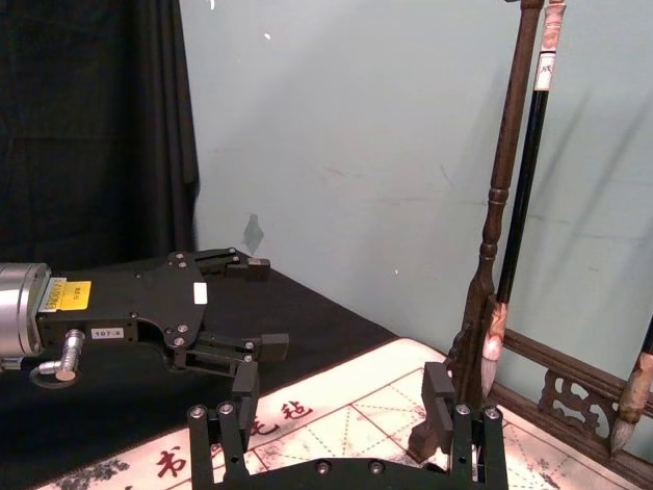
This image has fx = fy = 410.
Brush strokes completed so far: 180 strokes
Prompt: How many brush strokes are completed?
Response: 180 strokes

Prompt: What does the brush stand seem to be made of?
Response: It seems to be made of dark carved wood.

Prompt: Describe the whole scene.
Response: Two large calligraphy brushes hang from a dark carved stand beside a pale mat printed with red grid lines and Chinese characters. A black robot gripper reaches in from the left, and another gripper's jaws show at the bottom. Behind them are a plain pale wall and a black curtain.

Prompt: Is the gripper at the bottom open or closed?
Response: Open

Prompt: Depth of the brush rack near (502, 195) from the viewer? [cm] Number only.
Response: 28.4

